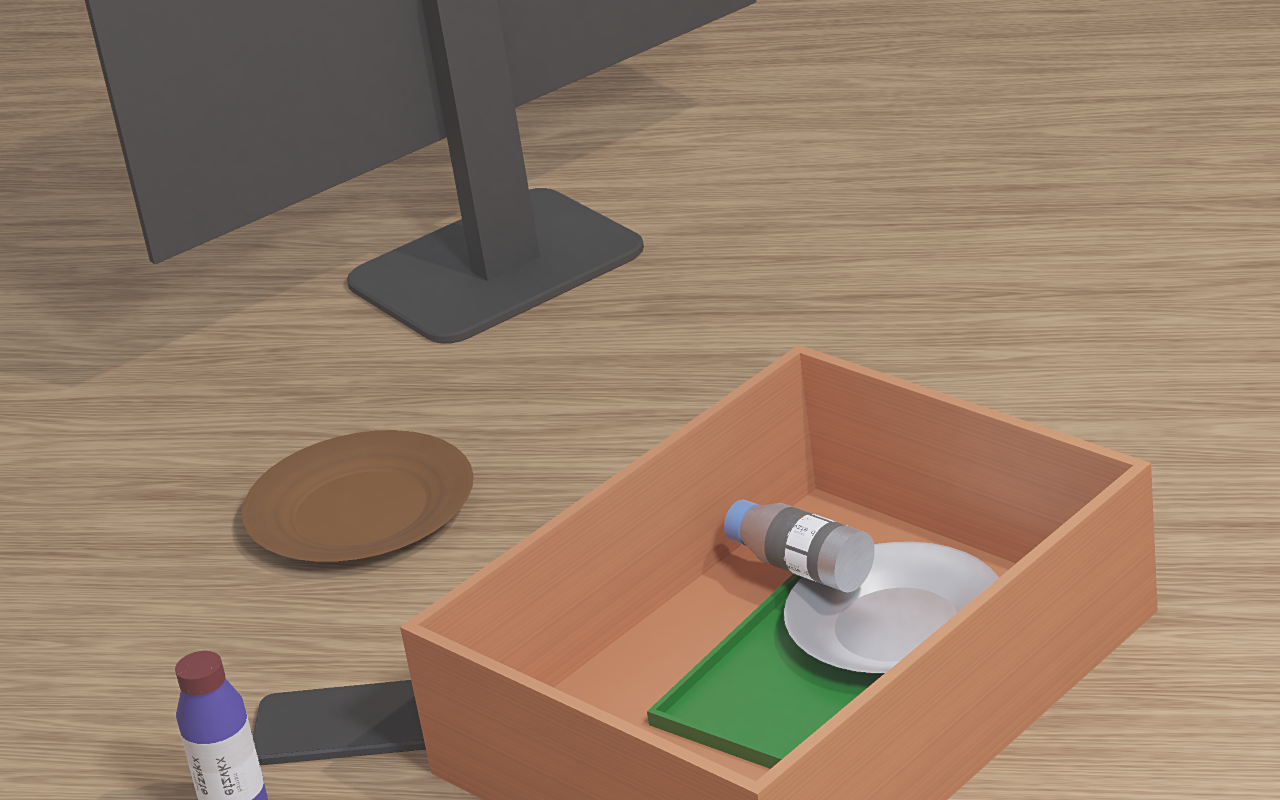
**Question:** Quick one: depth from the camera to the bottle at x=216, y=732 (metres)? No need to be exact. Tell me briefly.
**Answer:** It's 1.8m away.

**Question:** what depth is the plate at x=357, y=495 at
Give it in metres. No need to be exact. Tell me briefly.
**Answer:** It's 2.2m away.

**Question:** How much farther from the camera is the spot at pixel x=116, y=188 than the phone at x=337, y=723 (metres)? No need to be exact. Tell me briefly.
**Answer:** About 0.8m further away.

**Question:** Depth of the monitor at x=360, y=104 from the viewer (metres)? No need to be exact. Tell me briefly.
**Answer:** Approximately 2.3m.

